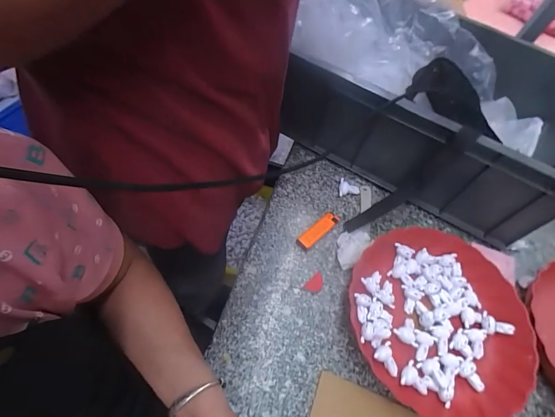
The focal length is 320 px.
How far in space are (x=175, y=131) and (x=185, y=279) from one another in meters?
0.288

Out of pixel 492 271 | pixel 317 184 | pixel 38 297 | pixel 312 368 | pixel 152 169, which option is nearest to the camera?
pixel 38 297

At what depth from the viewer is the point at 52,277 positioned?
0.732ft

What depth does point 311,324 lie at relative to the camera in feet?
1.413

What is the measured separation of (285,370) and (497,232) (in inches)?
15.89

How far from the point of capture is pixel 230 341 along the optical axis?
40.4 cm

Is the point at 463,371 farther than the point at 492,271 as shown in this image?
No

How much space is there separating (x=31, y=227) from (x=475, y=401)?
0.497 meters

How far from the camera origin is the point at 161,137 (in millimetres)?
294

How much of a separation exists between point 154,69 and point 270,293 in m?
0.313

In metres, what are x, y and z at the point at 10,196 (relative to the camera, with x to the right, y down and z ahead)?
(-0.158, -0.007, 0.188)

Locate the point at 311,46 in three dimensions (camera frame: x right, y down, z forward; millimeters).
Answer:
(53, -254, 498)

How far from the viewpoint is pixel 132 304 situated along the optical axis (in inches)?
13.32

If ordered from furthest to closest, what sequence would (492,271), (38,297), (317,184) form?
(317,184), (492,271), (38,297)

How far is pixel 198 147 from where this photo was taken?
323mm

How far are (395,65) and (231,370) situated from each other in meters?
0.532

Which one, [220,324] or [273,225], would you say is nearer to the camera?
[220,324]

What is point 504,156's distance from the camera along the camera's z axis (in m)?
0.420

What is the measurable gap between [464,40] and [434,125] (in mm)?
309

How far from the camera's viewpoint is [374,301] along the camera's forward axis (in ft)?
1.457

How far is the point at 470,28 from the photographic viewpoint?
0.602 meters

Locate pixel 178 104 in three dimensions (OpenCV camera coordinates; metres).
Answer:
(-0.087, -0.092, 0.282)
